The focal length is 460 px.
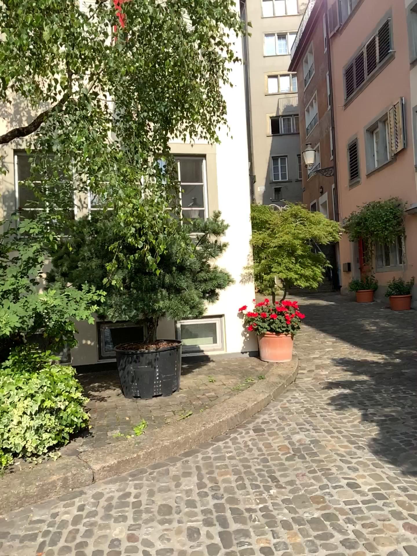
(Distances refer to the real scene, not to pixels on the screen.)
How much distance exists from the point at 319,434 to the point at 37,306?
8.26ft

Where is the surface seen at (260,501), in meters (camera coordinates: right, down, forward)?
(0.31, 1.35, 2.78)

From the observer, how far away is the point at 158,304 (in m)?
4.55

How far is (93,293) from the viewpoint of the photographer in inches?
165

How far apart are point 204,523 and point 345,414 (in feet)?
7.11

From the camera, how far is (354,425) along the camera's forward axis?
403 cm

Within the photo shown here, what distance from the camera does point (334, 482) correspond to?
2975 millimetres

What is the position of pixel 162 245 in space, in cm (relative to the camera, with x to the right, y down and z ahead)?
(-38, -26, 383)

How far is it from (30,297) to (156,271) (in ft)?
4.12

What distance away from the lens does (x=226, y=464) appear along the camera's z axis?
11.0ft

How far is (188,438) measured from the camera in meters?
3.77

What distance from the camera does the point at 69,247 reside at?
14.5ft

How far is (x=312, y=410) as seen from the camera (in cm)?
447

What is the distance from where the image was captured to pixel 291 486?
295cm

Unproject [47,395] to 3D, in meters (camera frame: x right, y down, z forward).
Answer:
(-1.21, 0.89, 3.47)
